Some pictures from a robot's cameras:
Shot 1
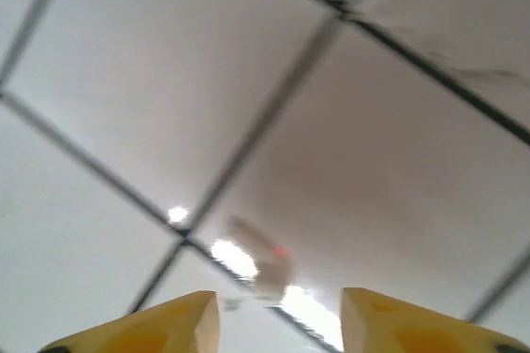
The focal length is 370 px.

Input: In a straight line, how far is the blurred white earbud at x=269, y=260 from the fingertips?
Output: 45 mm.
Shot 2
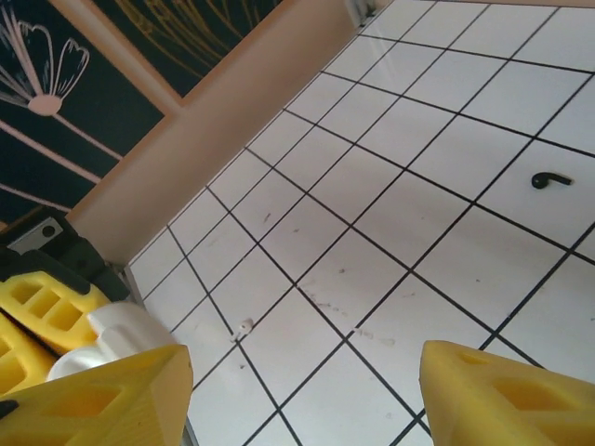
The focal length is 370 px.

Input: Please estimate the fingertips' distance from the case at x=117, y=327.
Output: 80 mm.
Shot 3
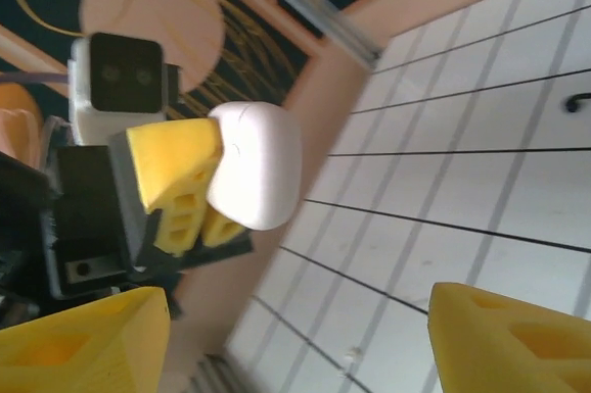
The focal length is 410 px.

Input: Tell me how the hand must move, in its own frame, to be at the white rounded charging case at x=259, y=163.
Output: Left by 12 mm, then up by 12 mm, then forward by 48 mm.
